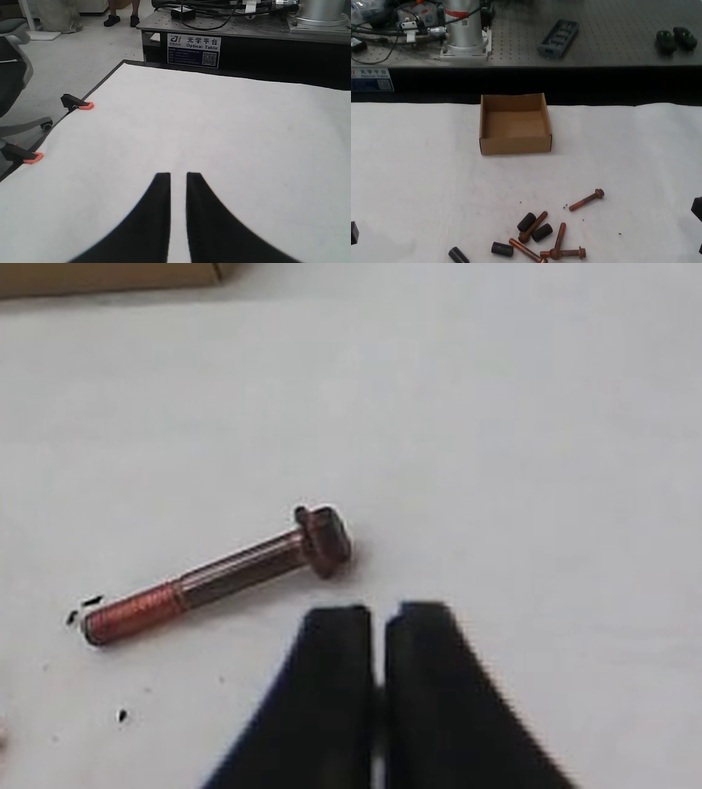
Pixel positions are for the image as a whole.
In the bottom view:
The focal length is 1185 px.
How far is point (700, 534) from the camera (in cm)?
29.6
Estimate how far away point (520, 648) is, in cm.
28.4
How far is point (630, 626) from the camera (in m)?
0.281
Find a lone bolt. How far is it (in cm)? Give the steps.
Position in the image: (218, 576)
Edges: (83, 614), (344, 533)
Apparent span = sqrt((344 - 83)^2 + (614 - 533)^2) = 273 px
Actual span ≈ 7.8 cm
Depth = focal length * actual span / apparent span = 1185 * 7.8 / 273 = 33.9 cm
